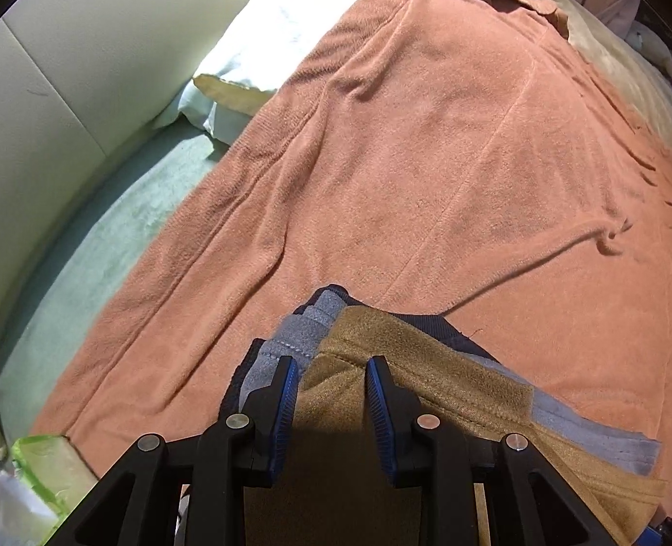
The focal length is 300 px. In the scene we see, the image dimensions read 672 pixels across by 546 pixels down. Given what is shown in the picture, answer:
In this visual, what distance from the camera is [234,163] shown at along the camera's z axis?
179 mm

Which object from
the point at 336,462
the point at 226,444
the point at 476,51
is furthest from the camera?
the point at 476,51

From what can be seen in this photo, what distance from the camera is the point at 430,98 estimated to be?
6.95 inches

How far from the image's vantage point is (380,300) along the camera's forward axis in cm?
17.6

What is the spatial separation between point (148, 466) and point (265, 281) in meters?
0.135

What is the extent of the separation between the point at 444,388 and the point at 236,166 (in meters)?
0.173

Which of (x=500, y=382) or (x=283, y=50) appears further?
(x=283, y=50)

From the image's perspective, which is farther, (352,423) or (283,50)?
(283,50)

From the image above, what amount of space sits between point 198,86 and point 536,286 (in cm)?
30.3

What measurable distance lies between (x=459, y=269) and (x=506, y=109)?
5.06 inches

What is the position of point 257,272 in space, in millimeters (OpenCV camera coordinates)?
(-47, 0, 178)

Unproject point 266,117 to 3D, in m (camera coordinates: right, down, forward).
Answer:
(-0.046, -0.105, 0.179)

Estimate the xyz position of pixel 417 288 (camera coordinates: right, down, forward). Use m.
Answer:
(0.049, 0.009, 0.178)

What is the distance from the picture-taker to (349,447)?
0.101 m

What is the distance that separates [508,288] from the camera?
18.0cm

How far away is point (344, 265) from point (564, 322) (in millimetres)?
169

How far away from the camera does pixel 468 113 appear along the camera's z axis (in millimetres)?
176

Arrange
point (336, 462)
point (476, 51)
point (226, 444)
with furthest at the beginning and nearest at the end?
point (476, 51)
point (336, 462)
point (226, 444)

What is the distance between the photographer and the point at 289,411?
0.093m

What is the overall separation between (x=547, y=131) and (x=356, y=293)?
19.9 centimetres

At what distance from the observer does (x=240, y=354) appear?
161 mm

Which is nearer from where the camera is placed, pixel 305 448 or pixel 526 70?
pixel 305 448

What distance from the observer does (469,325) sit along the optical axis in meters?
0.175
